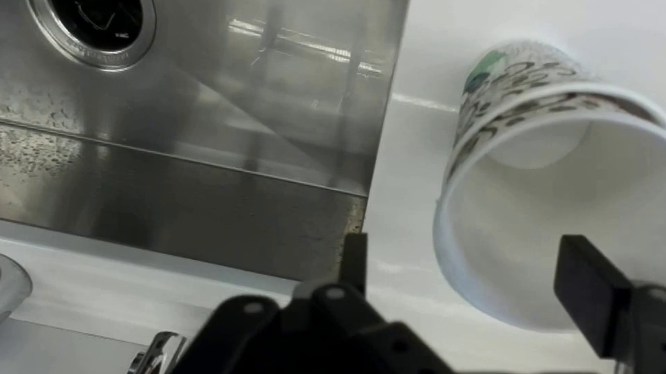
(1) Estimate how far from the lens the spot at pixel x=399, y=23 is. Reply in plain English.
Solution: 450mm.
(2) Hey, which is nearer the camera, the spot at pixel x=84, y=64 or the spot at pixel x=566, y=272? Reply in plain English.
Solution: The spot at pixel x=566, y=272 is closest.
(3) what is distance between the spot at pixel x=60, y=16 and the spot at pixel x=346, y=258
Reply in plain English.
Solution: Best guess: 486mm.
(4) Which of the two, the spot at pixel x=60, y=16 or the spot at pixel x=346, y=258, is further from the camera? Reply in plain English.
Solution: The spot at pixel x=60, y=16, it's more distant.
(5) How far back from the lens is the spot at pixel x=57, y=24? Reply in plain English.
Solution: It's roughly 511mm from the lens.
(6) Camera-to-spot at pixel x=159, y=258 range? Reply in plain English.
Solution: The camera is 409mm from the spot at pixel x=159, y=258.
